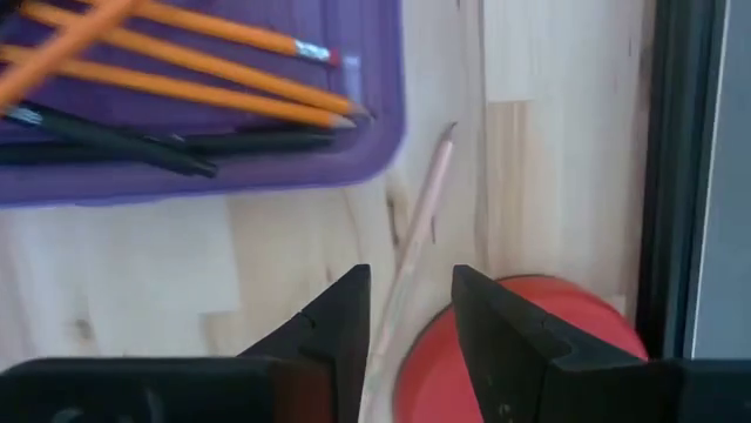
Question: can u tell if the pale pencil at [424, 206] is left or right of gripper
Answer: It's right for the pale pencil at [424, 206].

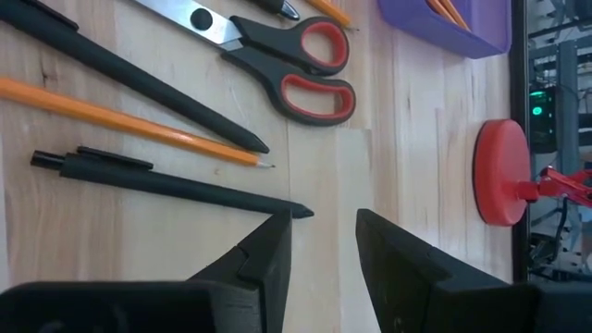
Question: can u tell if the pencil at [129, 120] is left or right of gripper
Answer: It's left for the pencil at [129, 120].

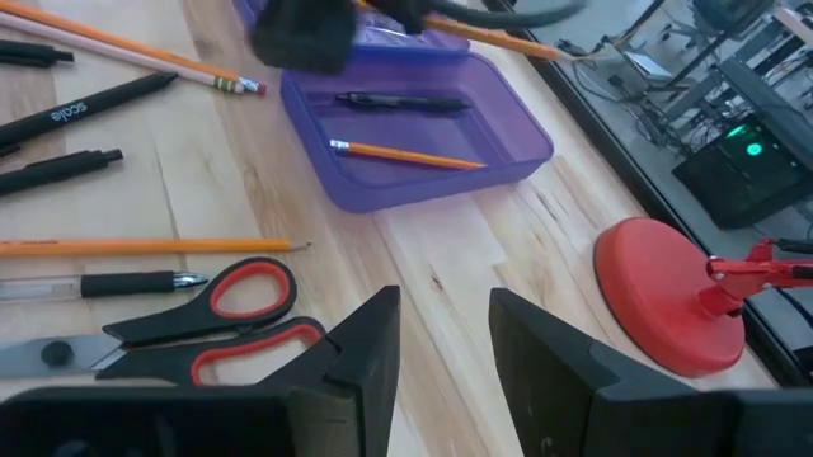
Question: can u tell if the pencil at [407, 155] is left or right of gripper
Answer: It's left for the pencil at [407, 155].

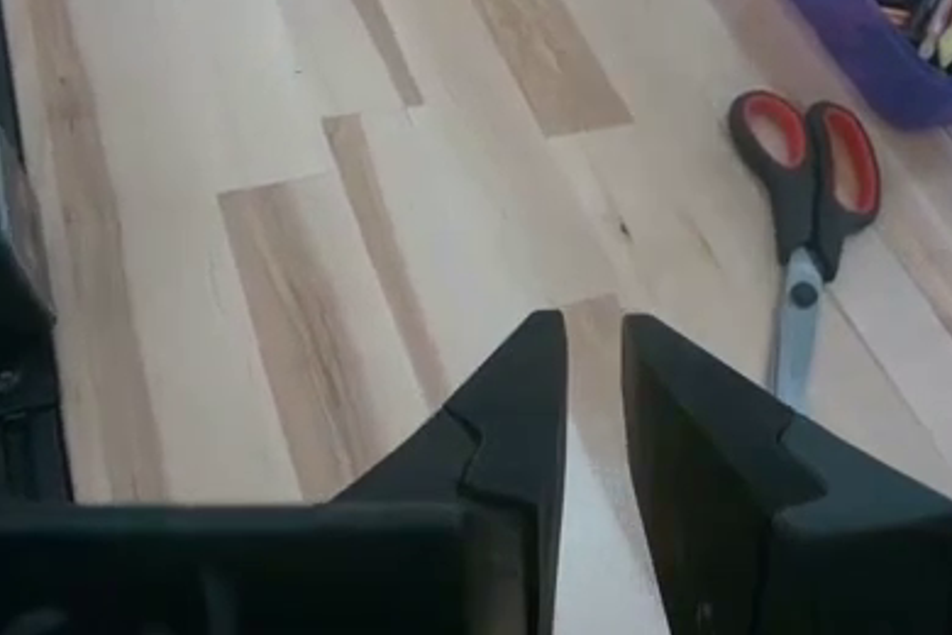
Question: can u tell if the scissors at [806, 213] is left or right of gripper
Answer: It's right for the scissors at [806, 213].

